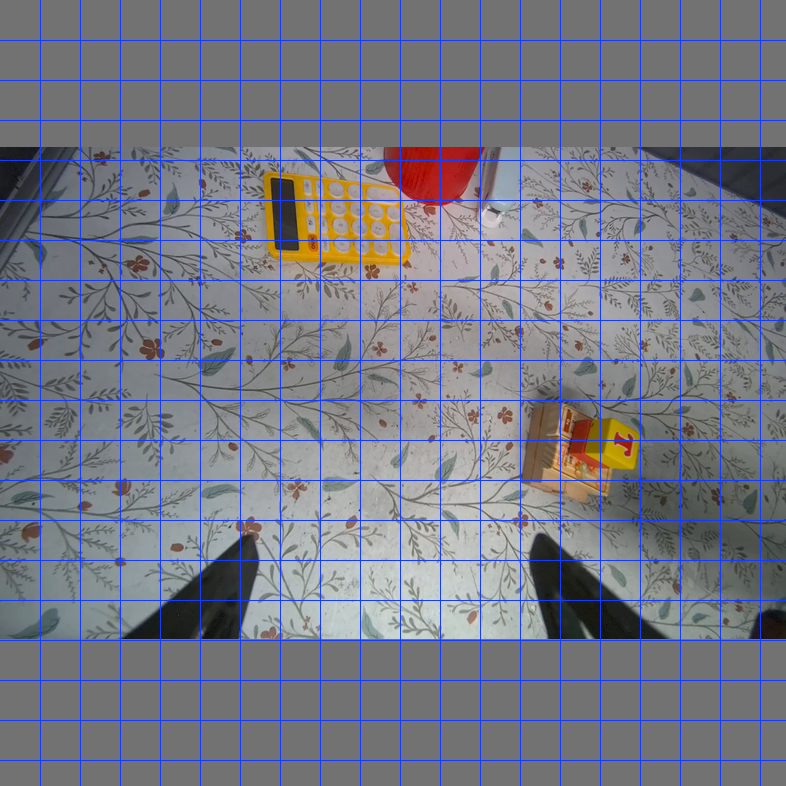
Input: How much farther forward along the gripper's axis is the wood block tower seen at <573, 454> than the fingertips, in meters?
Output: ~0.129m
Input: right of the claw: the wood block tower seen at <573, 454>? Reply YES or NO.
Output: YES
